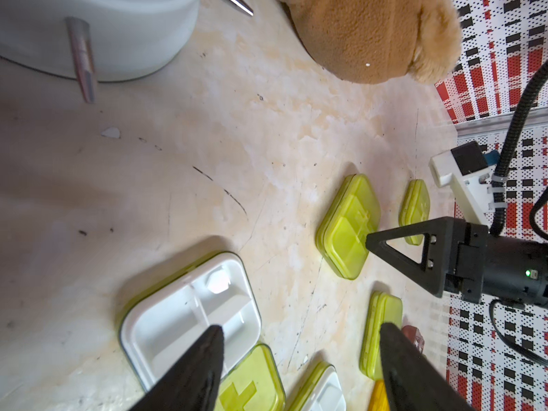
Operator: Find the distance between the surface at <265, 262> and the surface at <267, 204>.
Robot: Approx. 43 mm
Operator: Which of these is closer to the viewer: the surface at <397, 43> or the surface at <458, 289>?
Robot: The surface at <397, 43>
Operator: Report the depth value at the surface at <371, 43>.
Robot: Approx. 160 mm
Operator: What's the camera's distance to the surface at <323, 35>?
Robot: Approx. 174 mm
